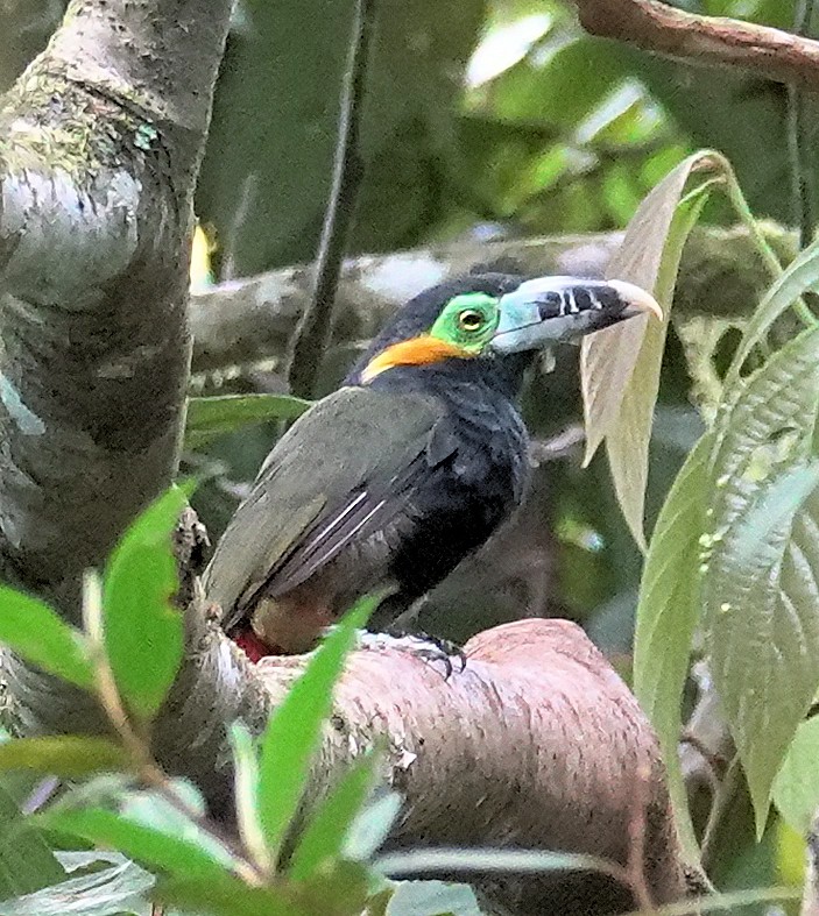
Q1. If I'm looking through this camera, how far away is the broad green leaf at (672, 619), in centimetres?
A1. 68.3 centimetres

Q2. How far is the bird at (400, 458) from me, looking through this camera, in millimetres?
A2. 846 millimetres

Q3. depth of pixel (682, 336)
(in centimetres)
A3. 99.1 centimetres

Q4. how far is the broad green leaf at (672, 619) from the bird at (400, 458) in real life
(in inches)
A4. 7.4 inches

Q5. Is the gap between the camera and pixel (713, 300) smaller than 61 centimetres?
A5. no

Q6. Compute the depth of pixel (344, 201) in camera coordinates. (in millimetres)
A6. 934 millimetres

